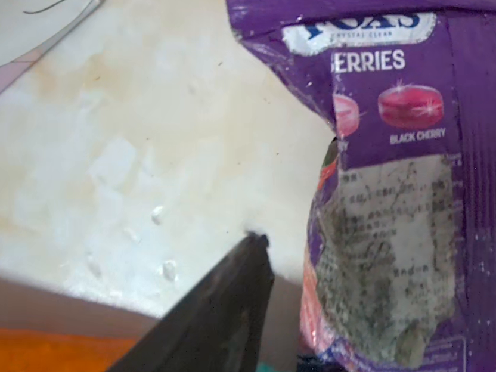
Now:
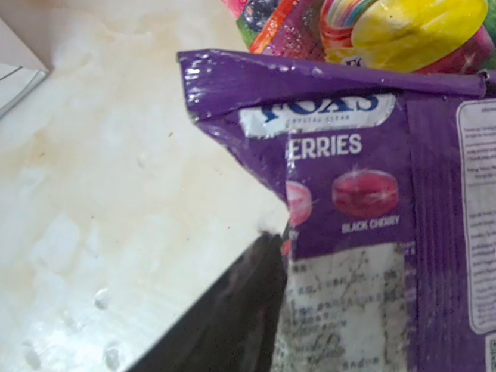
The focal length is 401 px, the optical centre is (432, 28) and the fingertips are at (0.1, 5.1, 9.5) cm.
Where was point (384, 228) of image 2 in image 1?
[430, 140]
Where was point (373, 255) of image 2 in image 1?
[421, 166]
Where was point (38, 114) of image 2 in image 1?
[93, 40]
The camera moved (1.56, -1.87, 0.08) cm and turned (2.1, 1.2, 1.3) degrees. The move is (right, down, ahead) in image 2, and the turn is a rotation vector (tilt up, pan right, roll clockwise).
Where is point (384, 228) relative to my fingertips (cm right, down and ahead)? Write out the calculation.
Match in image 1: (430, 140)
Lens distortion: small
Corrected for the turn = (430, 140) rotated by (-2.1, -1.2, -1.3) degrees = (424, 156)
Shift in y = 156 - 228 = -72 px
Pixels from centre = 156 - 28 = 128 px
Depth = (focal length * move down - pixels from centre * move ahead) / shift = (401 * (-1.87) - 128 * 0.08) / (-72) = (-749.87 - 10.24) / (-72) = -760.11 / (-72) = 10.6 cm
Right of the camera ~ -1.3 cm
Down from the camera ~ 4.9 cm
From the fingertips = (right, down, depth) - fingertips = (-1.3, 4.9, 10.6) - (0.1, 5.1, 9.5) = (-1.4, -0.2, 1.1) cm
Would the fingertips close on that exact spot? maybe
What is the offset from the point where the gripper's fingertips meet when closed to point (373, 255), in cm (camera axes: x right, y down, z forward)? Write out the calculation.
Match in image 1: (421, 166)
Lens distortion: small
Corrected for the turn = (421, 166) rotated by (-2.1, -1.2, -1.3) degrees = (416, 183)
Shift in y = 183 - 255 = -72 px
Pixels from centre = 183 - 28 = 155 px
Depth = (focal length * move down - pixels from centre * move ahead) / shift = (401 * (-1.87) - 155 * 0.08) / (-72) = (-749.87 - 12.4) / (-72) = -762.27 / (-72) = 10.6 cm
Right of the camera ~ -1.6 cm
Down from the camera ~ 5.6 cm
From the fingertips = (right, down, depth) - fingertips = (-1.6, 5.6, 10.6) - (0.1, 5.1, 9.5) = (-1.7, 0.5, 1.1) cm
Would the fingertips close on that exact spot? maybe
